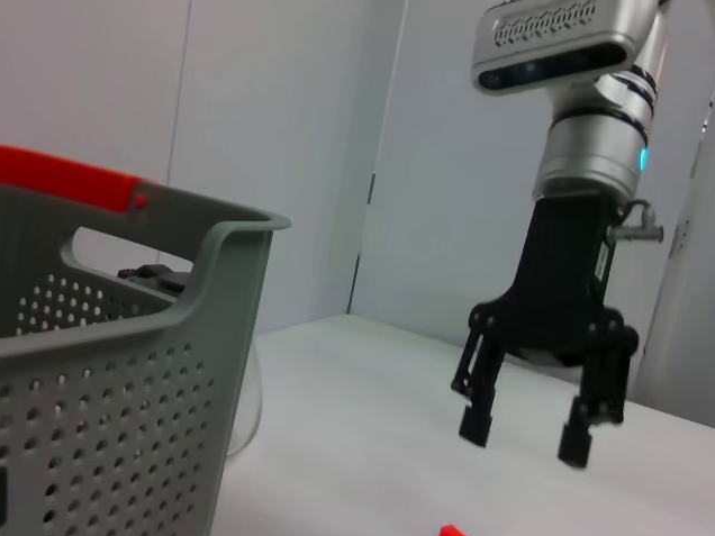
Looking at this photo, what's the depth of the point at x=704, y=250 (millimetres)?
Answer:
821 millimetres
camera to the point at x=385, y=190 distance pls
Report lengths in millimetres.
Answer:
966 millimetres
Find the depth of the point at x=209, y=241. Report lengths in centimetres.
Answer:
27.4 centimetres
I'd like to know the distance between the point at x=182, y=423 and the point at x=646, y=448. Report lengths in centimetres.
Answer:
53.7 centimetres
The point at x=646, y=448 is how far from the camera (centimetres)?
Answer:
67.9 centimetres
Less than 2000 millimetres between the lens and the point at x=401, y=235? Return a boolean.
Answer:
true
